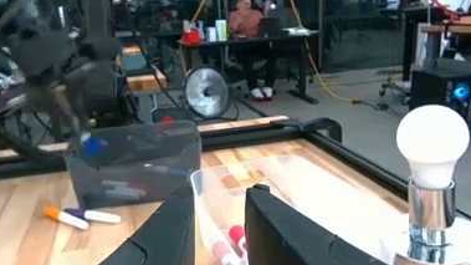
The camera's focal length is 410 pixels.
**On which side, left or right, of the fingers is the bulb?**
right

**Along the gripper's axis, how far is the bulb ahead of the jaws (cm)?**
24.2 centimeters

